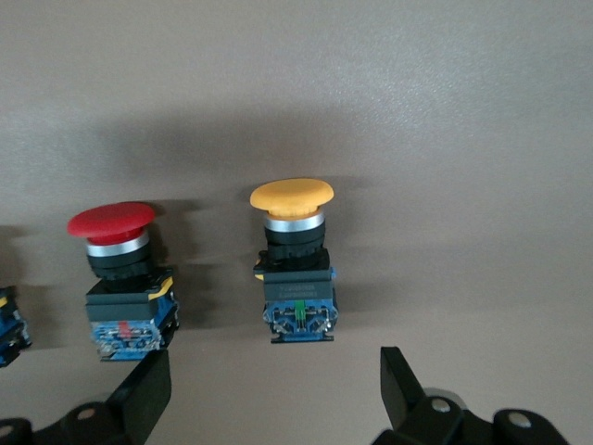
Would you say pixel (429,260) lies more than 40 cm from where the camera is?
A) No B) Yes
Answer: A
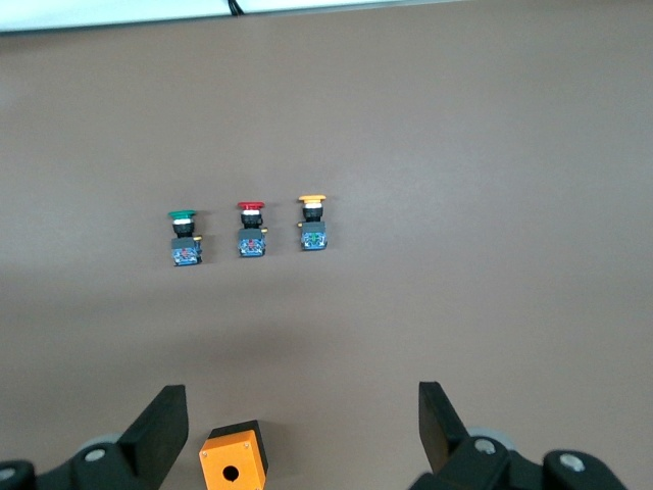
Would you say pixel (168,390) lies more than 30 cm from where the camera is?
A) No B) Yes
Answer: A
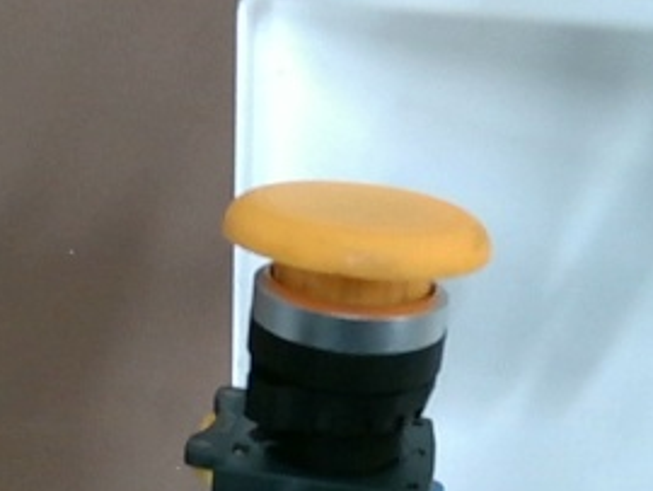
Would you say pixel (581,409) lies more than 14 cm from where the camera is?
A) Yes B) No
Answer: A
